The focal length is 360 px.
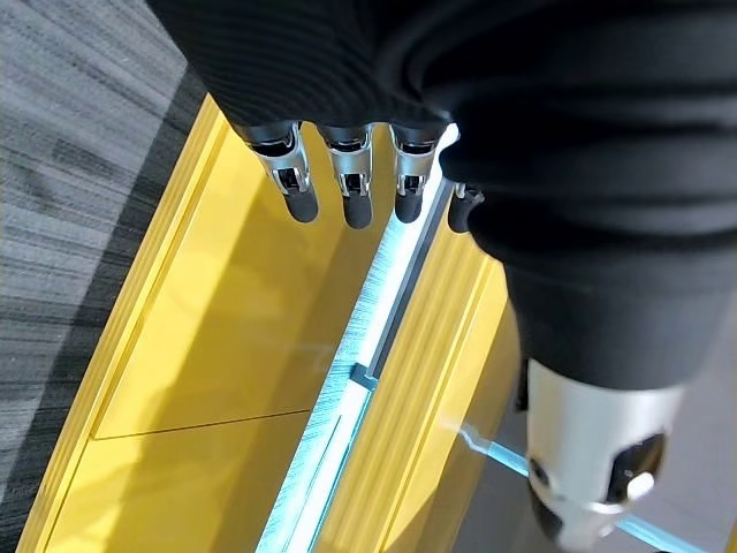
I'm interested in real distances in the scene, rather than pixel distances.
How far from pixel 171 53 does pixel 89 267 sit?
35.5 centimetres

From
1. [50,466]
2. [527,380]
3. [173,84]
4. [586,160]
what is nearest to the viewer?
[586,160]

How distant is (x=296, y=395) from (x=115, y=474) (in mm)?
304

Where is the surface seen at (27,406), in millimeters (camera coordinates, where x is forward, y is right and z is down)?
(487, -476, 148)

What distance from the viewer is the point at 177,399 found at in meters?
0.454

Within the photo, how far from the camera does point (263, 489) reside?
69.0cm

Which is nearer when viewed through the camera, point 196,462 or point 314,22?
point 314,22

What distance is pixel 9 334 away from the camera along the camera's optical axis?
18.07 inches

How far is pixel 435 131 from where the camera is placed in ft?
0.411

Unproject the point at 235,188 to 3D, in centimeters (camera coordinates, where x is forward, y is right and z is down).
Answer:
(43.7, -17.1, -13.2)

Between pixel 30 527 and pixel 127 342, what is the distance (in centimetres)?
22.1

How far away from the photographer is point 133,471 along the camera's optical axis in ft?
1.423

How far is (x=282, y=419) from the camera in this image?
0.671 m

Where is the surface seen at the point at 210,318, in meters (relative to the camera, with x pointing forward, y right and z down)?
(0.455, -0.210, 0.027)

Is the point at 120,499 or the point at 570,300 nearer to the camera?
the point at 570,300

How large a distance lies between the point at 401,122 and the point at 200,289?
1.330 feet

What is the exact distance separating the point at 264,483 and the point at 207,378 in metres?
0.321

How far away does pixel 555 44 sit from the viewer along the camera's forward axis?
0.148 feet

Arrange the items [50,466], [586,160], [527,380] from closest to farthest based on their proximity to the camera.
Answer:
[586,160], [527,380], [50,466]

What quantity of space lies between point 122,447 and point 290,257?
0.313m

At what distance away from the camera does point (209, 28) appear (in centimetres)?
6.9

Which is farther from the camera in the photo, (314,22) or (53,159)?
(53,159)

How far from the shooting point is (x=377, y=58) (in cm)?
6.4
